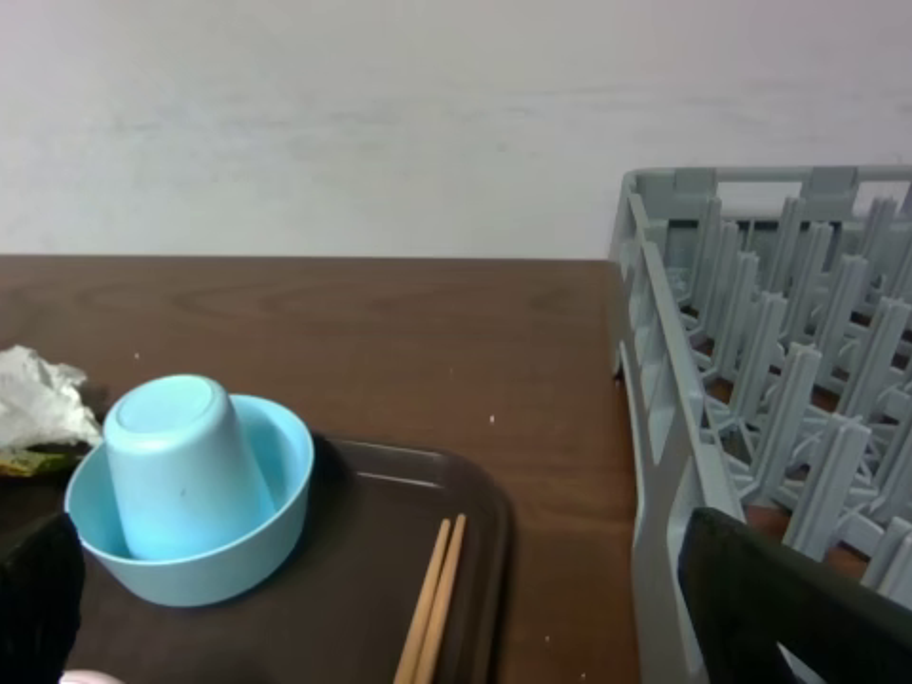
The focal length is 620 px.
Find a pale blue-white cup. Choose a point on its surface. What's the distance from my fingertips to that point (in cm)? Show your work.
Where the fingertips would meet: at (365, 565), depth ~ 9.5 cm
Pale blue-white cup: at (192, 496), depth ~ 26.7 cm
Ahead = object depth - fingertip depth = 26.7 - 9.5 = 17.2 cm
Right of the fingertips ~ -7.5 cm
Down from the fingertips ~ 3.3 cm
Distance = sqrt(ahead**2 + right**2 + down**2) = sqrt(17.2**2 + (-7.5)**2 + 3.3**2) = 19.1 cm
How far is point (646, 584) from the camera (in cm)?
25.6
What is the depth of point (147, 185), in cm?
65.4
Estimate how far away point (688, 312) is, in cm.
47.8
